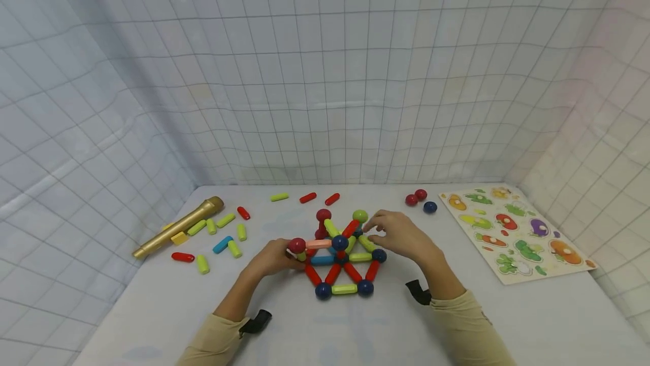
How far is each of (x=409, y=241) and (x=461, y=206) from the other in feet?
1.18

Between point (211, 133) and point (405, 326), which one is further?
point (211, 133)

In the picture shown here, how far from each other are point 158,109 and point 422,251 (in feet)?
2.19

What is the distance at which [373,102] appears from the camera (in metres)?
0.56

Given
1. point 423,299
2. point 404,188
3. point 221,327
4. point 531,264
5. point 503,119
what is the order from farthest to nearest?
point 404,188 > point 503,119 > point 531,264 > point 423,299 > point 221,327

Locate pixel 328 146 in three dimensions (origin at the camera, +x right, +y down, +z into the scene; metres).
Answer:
(-0.018, -0.110, 0.650)

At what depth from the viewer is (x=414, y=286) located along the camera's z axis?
1.470 feet

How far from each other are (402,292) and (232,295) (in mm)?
330

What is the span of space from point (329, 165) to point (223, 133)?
0.30m

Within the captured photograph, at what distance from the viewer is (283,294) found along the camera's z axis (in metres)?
0.51

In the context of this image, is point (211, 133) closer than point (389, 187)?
Yes

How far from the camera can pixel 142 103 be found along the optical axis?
22.16 inches

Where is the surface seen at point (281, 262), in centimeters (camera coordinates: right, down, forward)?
(-10.5, 17.2, 47.7)

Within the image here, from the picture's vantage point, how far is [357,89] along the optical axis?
1.771 feet

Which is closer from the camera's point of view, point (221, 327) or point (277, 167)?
point (221, 327)

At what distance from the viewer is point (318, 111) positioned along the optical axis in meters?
0.57

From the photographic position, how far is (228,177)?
75.7 cm

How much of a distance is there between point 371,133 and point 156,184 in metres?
0.56

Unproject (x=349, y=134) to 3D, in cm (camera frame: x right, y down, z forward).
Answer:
(3.6, -13.8, 62.3)

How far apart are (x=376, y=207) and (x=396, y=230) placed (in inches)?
10.86

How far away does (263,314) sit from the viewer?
457 mm

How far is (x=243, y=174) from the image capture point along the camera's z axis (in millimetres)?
742

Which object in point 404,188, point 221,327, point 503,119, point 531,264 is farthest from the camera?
point 404,188
